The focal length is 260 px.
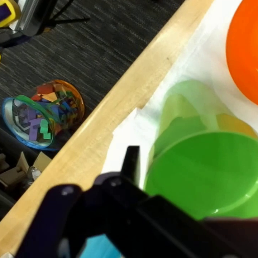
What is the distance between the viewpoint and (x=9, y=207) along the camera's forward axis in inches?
53.04

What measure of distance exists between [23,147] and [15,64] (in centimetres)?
45.1

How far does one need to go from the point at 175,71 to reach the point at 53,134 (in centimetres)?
117.6

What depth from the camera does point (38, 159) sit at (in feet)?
4.98

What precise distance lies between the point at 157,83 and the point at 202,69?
0.05m

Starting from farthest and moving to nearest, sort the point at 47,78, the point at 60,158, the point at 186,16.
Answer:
the point at 47,78
the point at 60,158
the point at 186,16

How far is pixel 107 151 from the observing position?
1.210ft

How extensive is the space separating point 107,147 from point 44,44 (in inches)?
47.03

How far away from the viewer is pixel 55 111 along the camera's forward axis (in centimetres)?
134.7

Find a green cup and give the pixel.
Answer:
(211, 186)

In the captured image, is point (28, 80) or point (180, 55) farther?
point (28, 80)

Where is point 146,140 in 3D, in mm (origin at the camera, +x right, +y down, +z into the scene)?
(22, 14, 329)

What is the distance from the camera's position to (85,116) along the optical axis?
1504mm

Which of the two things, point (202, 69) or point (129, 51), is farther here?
point (129, 51)

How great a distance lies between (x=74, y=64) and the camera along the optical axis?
1.39 m

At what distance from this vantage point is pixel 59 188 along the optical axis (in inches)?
4.26

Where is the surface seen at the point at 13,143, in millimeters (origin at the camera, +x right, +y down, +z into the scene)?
(-635, 83, 1568)

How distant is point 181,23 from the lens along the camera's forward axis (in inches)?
10.33
